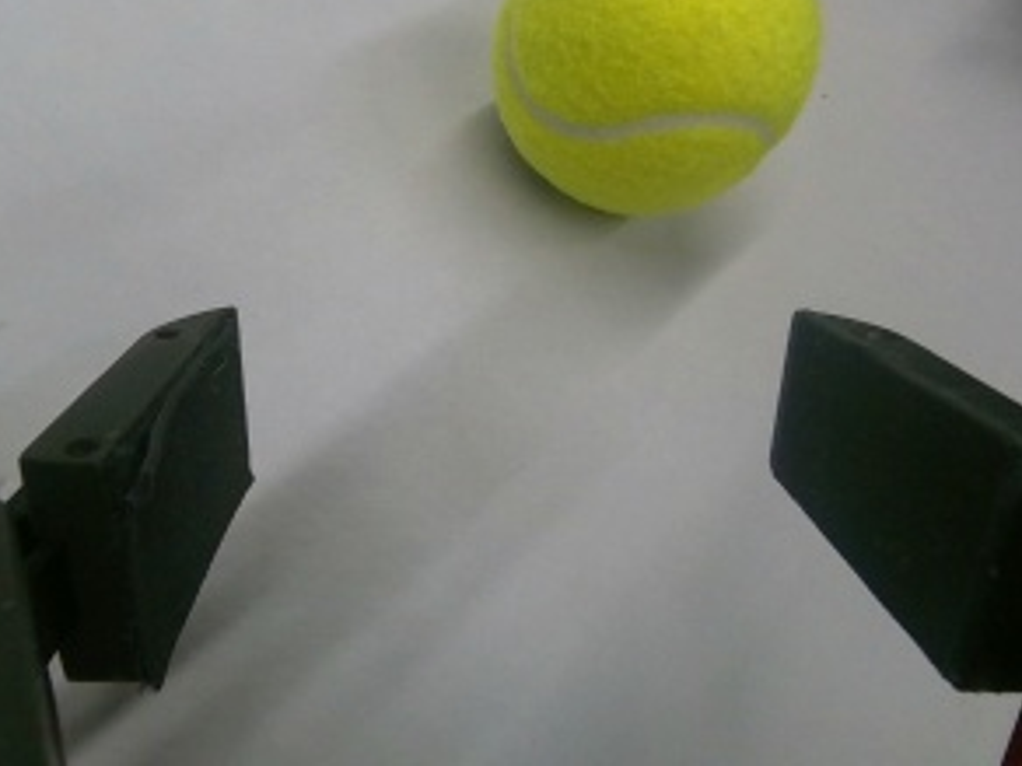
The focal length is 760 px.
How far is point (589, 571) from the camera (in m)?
0.143
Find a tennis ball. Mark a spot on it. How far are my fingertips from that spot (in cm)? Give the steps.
Where the fingertips would meet: at (502, 360), depth ≈ 11.2 cm
Tennis ball: at (659, 29), depth ≈ 13.4 cm
Forward = object depth − fingertip depth = 13.4 − 11.2 = 2.2 cm
Right of the fingertips ≈ 3.0 cm
Down from the fingertips ≈ -5.8 cm
Distance = √(forward² + right² + down²) = √(2.2² + 3.0² + (-5.8)²) = 6.9 cm
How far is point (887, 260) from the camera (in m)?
0.205
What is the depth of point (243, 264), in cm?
15.6
